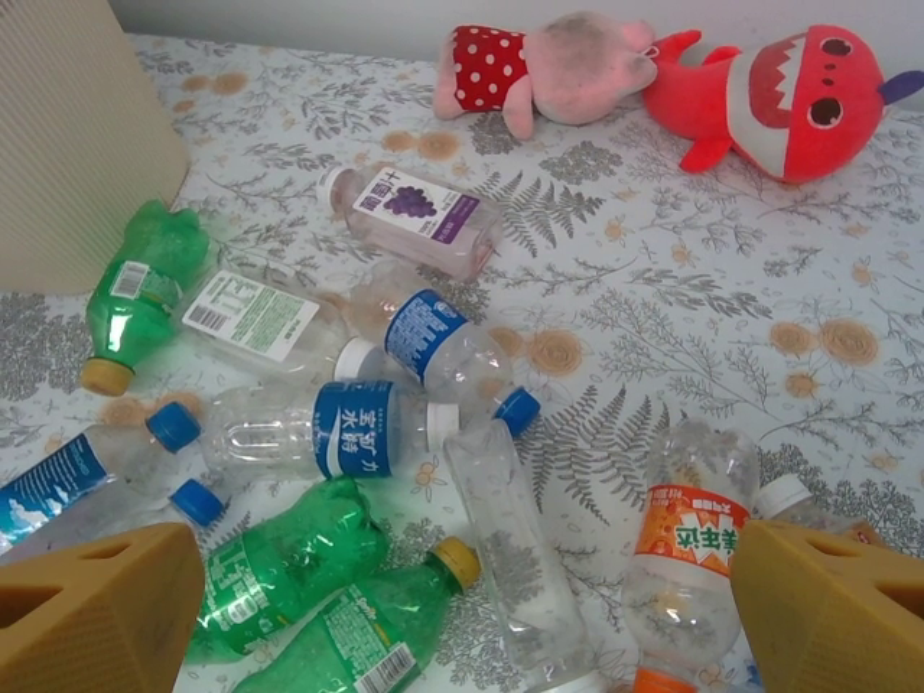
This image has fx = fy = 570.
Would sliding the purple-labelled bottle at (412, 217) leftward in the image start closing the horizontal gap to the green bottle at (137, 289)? yes
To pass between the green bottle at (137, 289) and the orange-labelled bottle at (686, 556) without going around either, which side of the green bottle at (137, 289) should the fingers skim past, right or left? right
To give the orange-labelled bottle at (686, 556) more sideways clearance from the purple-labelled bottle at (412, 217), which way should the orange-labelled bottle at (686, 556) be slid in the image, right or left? right
